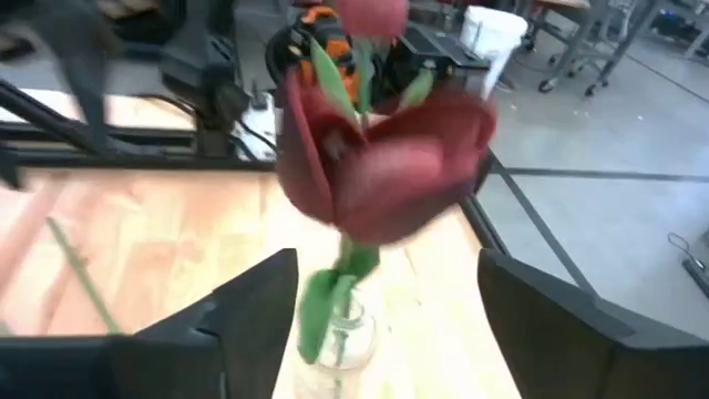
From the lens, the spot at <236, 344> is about 6 centimetres away.
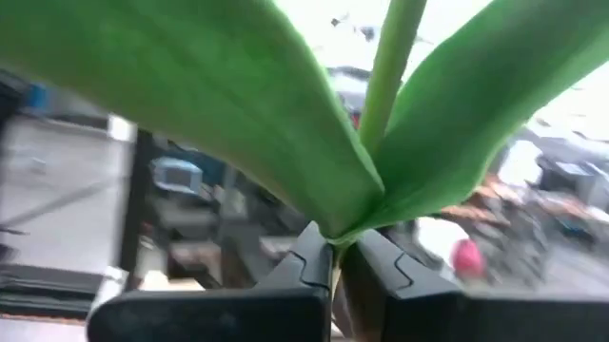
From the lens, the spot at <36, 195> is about 287 centimetres away.
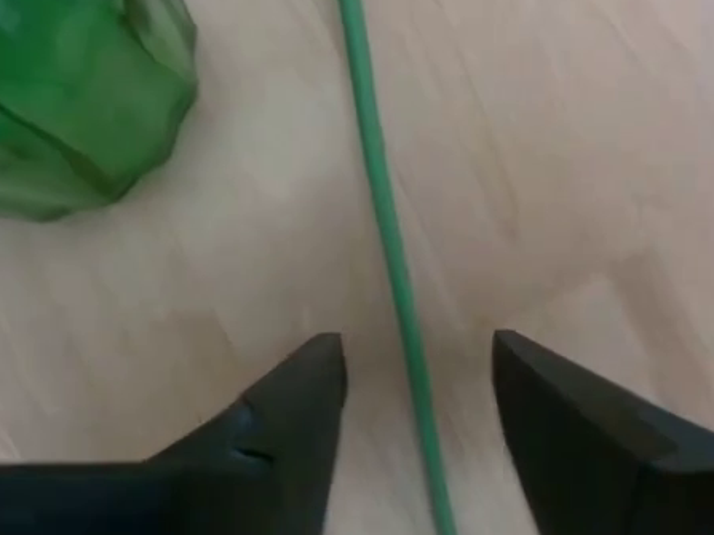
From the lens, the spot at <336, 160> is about 9 centimetres away.
